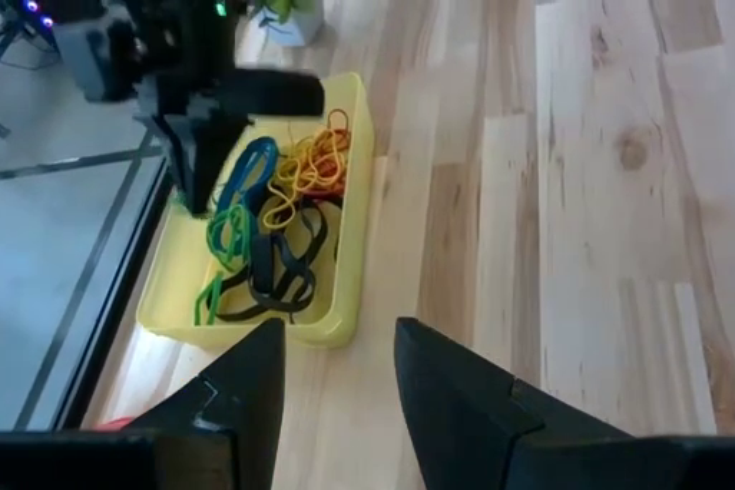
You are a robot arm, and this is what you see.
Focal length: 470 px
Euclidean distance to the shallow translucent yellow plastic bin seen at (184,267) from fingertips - 375mm
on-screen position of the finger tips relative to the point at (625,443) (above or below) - above
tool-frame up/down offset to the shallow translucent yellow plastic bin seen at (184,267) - down by 107mm
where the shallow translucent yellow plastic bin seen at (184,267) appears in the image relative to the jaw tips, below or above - above
